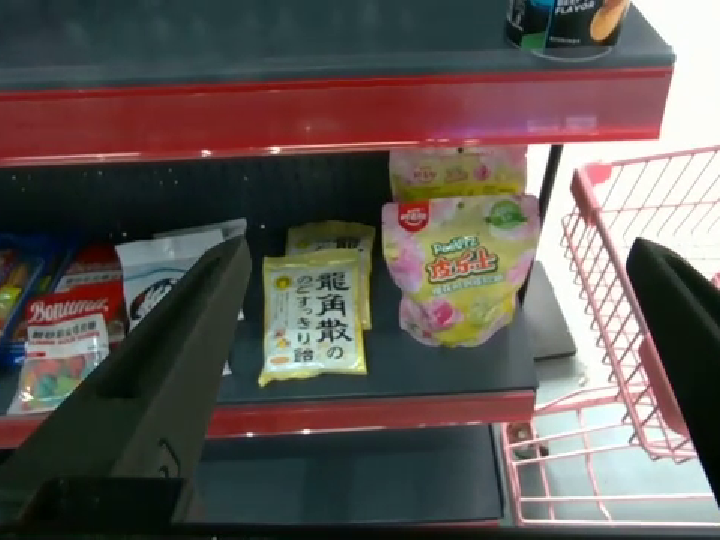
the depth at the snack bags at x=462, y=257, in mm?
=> That's 545 mm.
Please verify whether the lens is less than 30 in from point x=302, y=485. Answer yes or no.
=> no
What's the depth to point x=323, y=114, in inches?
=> 10.9 in from the camera.
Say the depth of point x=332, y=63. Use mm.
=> Its depth is about 276 mm.
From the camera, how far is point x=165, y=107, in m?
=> About 0.278 m from the camera.
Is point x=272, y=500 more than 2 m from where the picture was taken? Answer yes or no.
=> no
